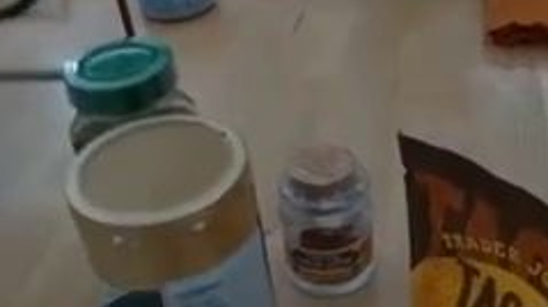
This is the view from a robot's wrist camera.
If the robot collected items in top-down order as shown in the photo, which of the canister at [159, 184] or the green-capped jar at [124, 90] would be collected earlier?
the green-capped jar
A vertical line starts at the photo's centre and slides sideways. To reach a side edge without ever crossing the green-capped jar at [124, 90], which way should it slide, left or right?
right
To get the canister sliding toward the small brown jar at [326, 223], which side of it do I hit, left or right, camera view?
left
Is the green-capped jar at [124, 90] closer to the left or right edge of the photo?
left
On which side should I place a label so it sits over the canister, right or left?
left
